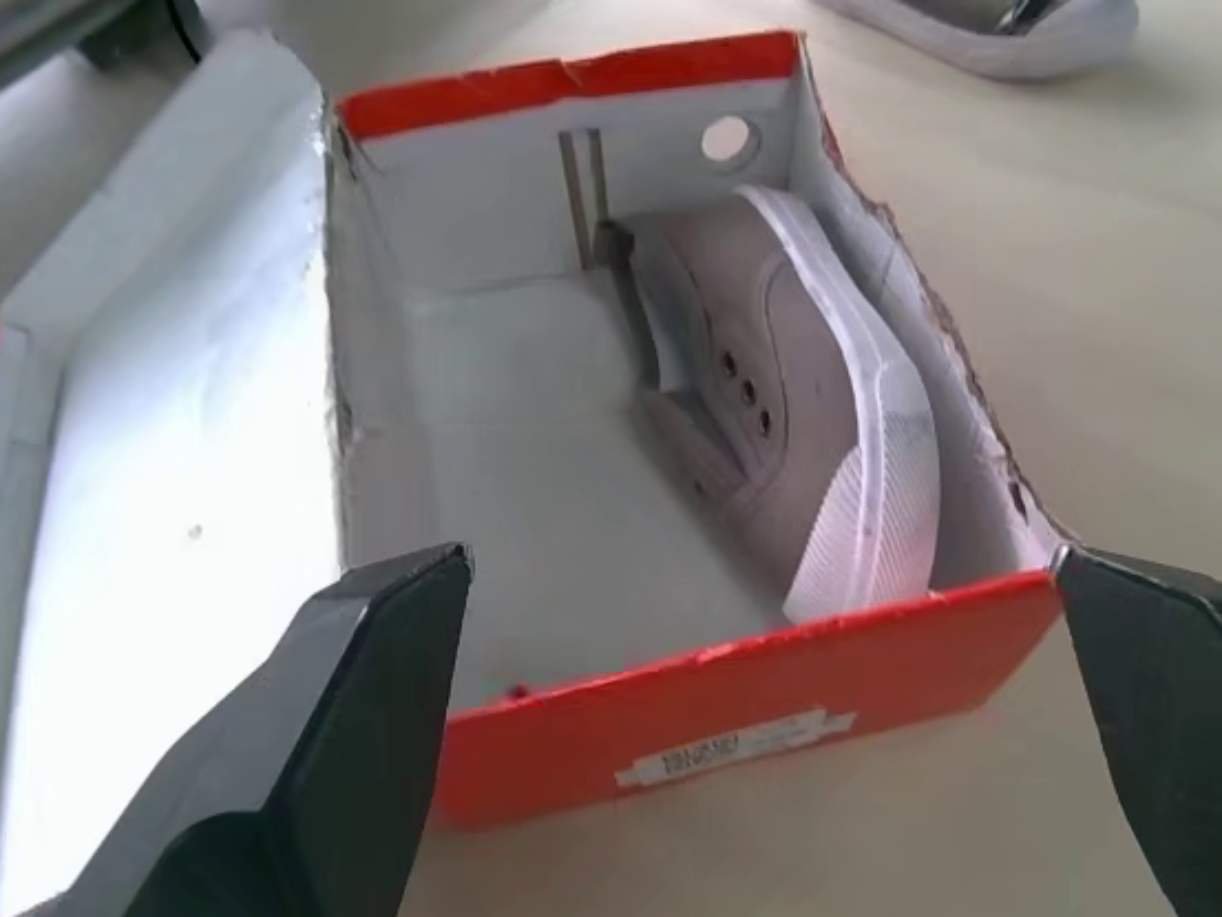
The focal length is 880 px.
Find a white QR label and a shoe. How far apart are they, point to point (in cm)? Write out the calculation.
White QR label: at (794, 730), depth ≈ 20.3 cm
Shoe: at (785, 398), depth ≈ 21.8 cm
Difference across the image ≈ 8.0 cm
Depth difference = 21.8 - 20.3 = 1.5 cm
Straight-line distance = √(difference across the image² + depth difference²) = √(8.0² + 1.5²) = 8.1 cm
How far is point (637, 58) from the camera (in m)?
0.253
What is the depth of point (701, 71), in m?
0.259
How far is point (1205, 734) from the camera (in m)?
0.072
